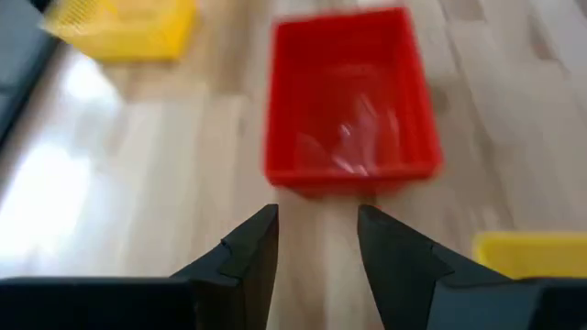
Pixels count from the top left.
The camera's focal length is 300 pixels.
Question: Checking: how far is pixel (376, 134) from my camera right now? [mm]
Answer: I'd estimate 286 mm.

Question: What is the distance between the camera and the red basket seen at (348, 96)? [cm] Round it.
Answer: The depth is 31 cm.

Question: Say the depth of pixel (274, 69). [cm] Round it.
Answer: Approximately 26 cm.

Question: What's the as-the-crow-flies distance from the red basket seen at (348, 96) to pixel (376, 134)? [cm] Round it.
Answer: About 5 cm.

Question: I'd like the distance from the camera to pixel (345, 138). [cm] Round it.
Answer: It's about 29 cm away.

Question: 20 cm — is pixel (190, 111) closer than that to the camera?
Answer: no

